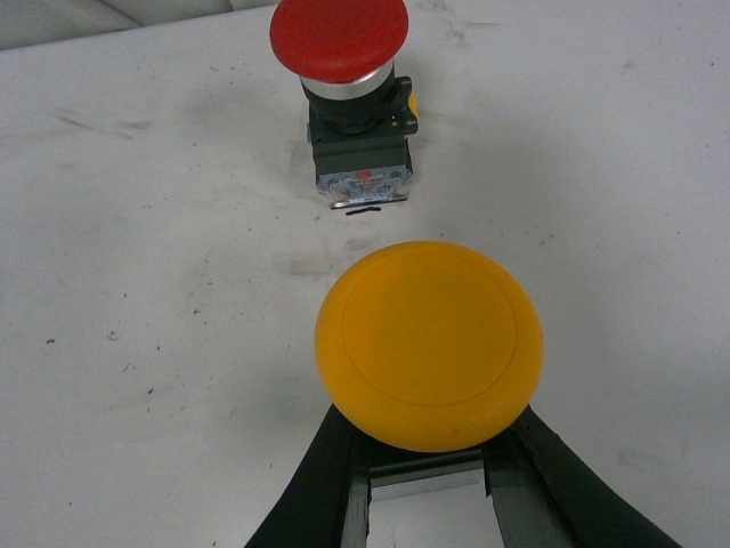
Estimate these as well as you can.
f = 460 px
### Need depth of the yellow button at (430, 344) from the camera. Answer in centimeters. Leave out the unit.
7.2

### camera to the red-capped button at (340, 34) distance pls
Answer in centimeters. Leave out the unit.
12.1

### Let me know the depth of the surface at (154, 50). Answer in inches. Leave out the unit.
9.1

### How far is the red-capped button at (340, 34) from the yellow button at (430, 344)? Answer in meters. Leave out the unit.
0.092

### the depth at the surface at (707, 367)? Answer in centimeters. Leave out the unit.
15.0

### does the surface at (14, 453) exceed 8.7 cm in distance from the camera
yes

